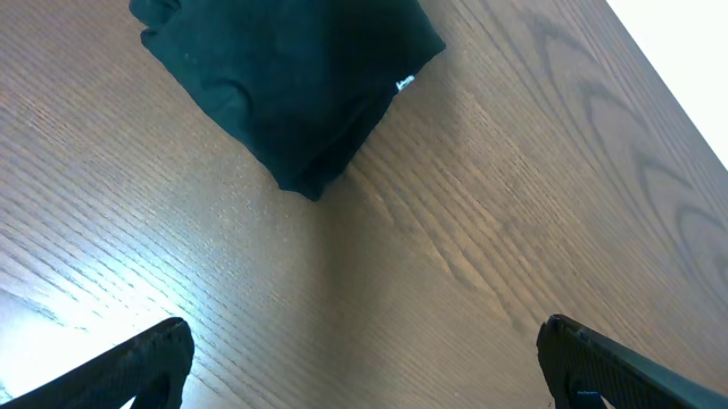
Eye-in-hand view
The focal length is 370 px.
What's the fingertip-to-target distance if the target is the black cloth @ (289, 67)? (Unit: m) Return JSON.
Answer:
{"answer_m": 0.209}
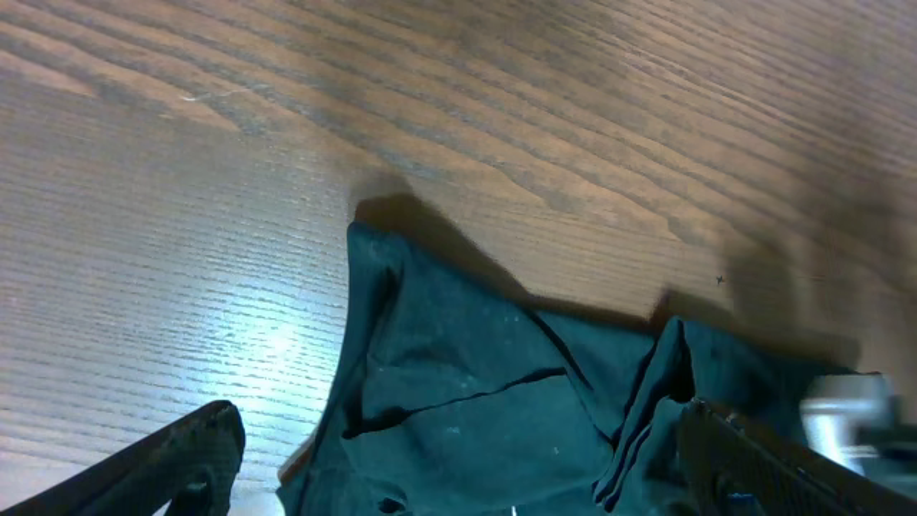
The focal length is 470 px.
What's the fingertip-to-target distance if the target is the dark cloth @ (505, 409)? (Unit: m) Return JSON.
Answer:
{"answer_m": 0.165}
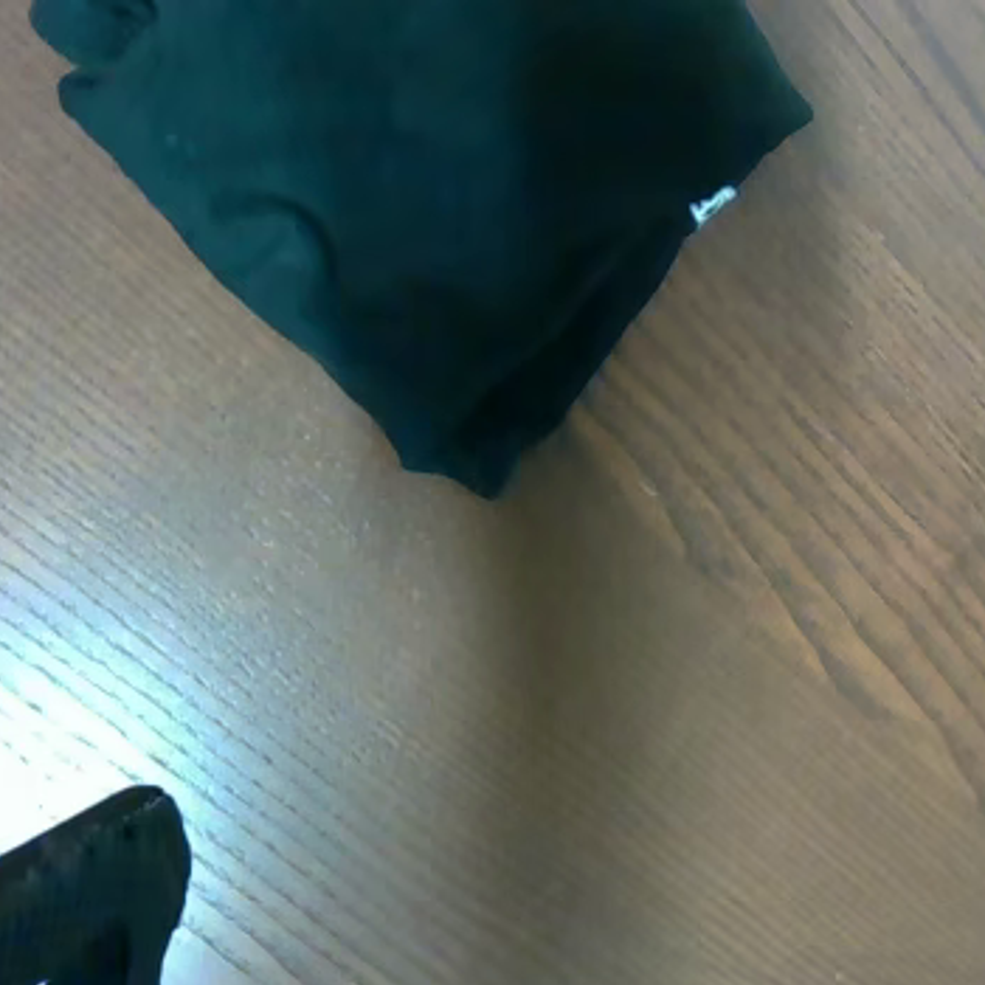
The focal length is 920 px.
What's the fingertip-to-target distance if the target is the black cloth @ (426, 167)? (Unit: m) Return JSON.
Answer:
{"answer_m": 0.209}
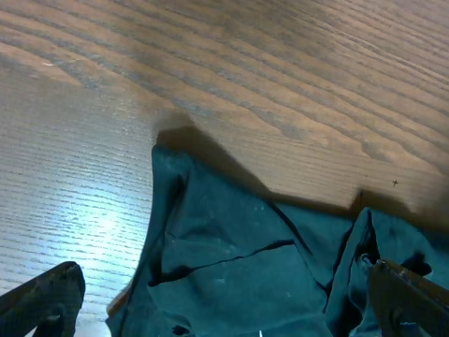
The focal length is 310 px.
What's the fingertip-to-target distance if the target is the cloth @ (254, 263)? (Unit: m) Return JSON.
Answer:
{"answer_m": 0.163}
